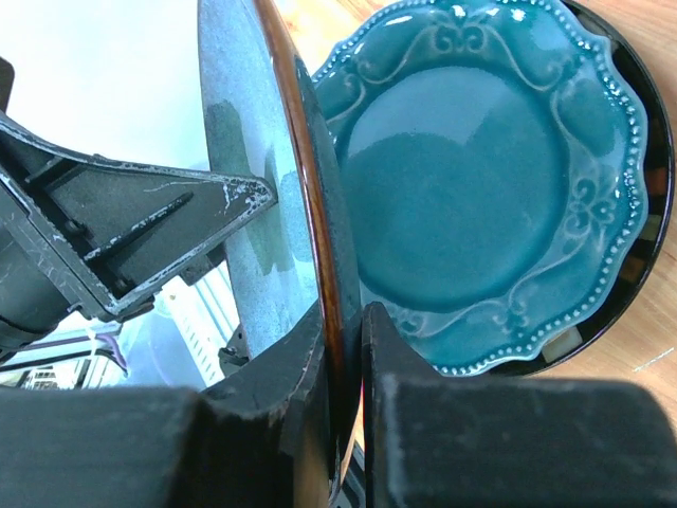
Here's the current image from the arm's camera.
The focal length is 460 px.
A string stretched from the spot at 497,434 to the spot at 43,286 would measure 234 millimetres.
In camera coordinates, the spot at 497,434 has a depth of 30 millimetres.
Along the camera's viewing axis, the spot at 153,439 is 35 millimetres out.
The spot at 178,87 is farther from the camera than the spot at 43,286 by 246 millimetres.
The spot at 446,333 is at a depth of 249 millimetres.
